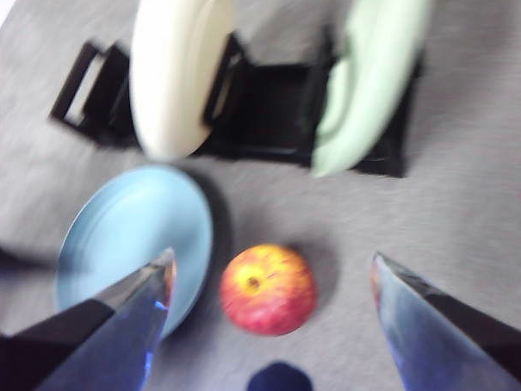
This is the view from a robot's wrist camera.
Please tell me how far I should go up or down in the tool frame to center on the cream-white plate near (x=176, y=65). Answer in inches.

up by 2.1 in

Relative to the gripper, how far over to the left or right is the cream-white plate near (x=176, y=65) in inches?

left by 2.8 in

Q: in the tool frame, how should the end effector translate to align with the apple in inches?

left by 0.1 in, down by 3.9 in

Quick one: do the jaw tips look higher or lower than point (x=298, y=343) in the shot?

higher

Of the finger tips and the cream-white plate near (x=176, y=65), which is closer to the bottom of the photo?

the finger tips

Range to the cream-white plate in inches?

about 11.2 in

